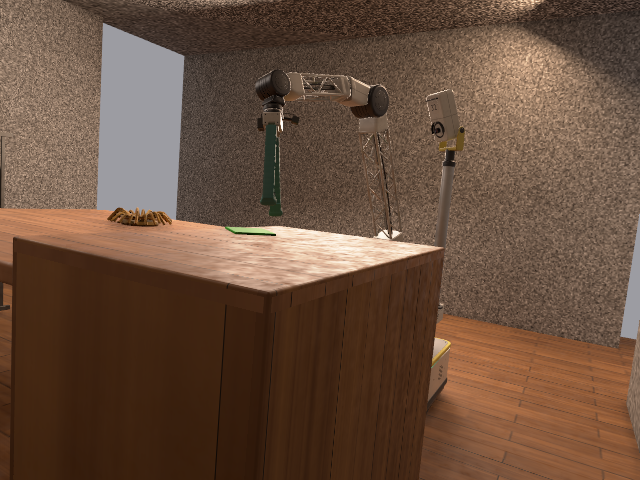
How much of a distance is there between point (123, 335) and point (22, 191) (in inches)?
155.33

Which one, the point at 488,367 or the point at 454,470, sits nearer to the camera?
the point at 454,470

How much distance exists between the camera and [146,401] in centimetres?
77.6

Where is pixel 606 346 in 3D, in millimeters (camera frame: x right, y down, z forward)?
(2228, 828, 3520)

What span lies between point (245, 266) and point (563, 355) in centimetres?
311.4

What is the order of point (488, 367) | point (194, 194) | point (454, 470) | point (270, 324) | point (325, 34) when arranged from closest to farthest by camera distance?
1. point (270, 324)
2. point (454, 470)
3. point (488, 367)
4. point (325, 34)
5. point (194, 194)

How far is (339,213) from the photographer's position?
4.602 metres

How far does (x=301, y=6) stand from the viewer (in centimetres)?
376.2

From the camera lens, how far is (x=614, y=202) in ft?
11.320

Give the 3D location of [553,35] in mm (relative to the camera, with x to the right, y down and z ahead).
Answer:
(1854, -1624, 3595)

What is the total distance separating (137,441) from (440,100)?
173.9 cm

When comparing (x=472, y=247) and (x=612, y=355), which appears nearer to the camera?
(x=612, y=355)

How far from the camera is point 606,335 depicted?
3.518m

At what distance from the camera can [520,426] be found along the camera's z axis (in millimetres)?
2100

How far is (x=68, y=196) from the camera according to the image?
14.231ft

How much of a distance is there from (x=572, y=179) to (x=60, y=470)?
3.787m

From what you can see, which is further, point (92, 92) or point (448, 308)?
point (92, 92)

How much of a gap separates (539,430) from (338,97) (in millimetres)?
1734

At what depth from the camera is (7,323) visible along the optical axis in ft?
9.513

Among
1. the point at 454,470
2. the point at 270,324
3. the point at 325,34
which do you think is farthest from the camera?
the point at 325,34

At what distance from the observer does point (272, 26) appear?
4281 mm

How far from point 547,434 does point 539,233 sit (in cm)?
206.0

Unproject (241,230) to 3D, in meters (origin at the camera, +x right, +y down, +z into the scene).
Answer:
(-0.247, -0.030, 1.422)
